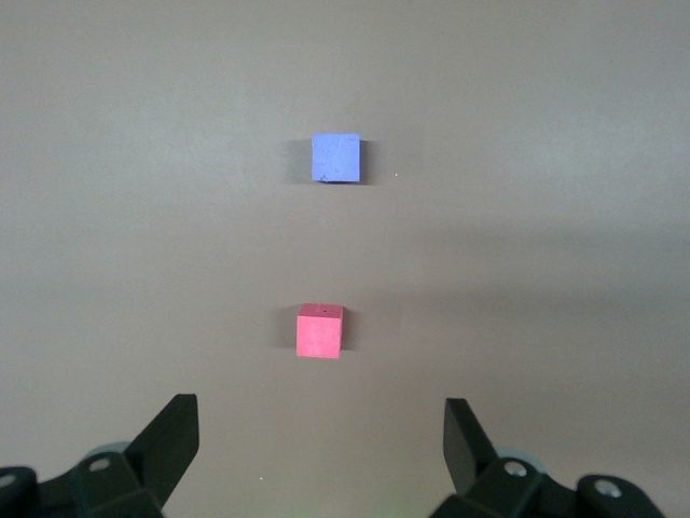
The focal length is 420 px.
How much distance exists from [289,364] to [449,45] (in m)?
0.512

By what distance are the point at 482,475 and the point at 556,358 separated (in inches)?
23.70

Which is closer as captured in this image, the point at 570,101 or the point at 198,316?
the point at 570,101

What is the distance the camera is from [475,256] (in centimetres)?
60.9

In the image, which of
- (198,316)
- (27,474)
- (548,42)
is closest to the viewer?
(27,474)

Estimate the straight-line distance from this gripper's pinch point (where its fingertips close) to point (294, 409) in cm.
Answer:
53.2

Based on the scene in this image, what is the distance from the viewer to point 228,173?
0.600 metres

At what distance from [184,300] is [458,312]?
1.362ft

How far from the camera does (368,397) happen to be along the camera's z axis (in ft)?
2.148

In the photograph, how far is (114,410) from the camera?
67.4cm

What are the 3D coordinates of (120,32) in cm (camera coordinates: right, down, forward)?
(-31.4, -31.8, 57.0)

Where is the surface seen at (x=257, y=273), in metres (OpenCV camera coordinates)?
(-0.136, 0.015, 0.625)

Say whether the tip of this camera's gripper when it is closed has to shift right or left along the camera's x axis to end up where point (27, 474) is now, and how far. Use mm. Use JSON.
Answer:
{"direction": "left", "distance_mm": 66}

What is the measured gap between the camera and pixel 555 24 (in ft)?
1.806

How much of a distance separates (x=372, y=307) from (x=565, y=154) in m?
0.347

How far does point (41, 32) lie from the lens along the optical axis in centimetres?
57.3

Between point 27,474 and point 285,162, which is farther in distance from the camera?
point 285,162

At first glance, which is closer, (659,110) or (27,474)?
(27,474)

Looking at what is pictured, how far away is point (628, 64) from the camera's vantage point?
556 mm

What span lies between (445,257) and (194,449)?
506 millimetres

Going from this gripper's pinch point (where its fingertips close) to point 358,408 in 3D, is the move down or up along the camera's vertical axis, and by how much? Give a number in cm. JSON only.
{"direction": "down", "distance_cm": 16.6}

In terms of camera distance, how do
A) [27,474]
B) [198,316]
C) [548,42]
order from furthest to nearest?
[198,316], [548,42], [27,474]

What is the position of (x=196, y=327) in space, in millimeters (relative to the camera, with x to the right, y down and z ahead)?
(-234, 99, 644)

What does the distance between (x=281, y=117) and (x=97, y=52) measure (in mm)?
271

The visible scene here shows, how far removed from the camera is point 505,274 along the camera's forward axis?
613mm

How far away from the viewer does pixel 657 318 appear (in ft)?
2.023

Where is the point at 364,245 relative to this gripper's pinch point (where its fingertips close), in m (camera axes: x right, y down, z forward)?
(0.034, -0.089, 0.448)
